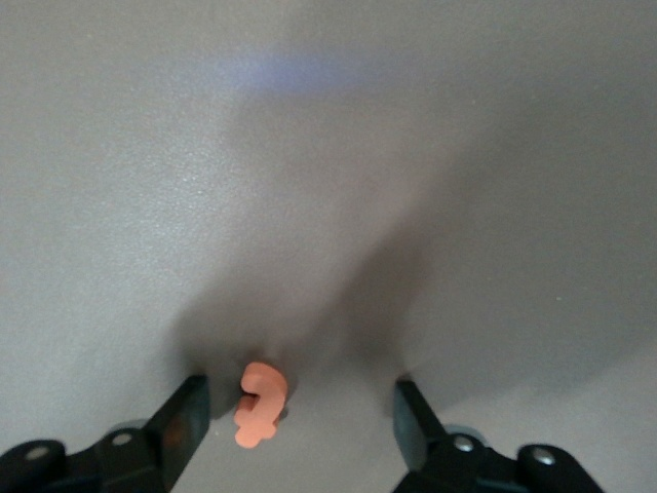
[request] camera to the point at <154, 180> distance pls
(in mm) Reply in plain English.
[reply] The point at <154, 180> sits 128 mm from the camera.
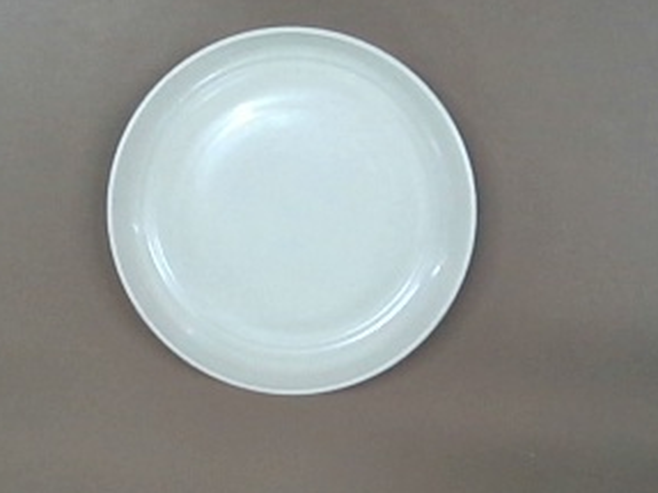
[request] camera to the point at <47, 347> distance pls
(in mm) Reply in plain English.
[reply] The point at <47, 347> sits 514 mm from the camera.
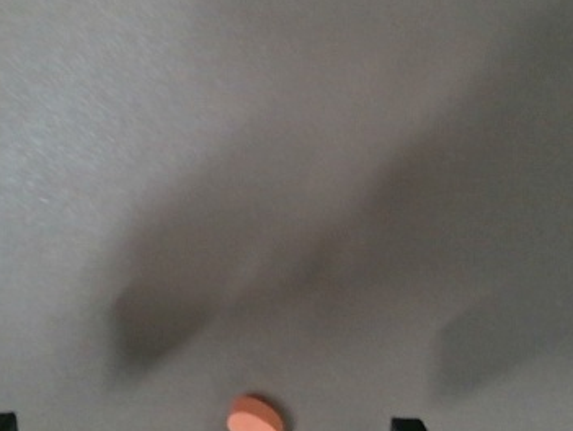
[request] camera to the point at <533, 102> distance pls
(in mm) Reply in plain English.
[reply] The point at <533, 102> sits 151 mm from the camera.
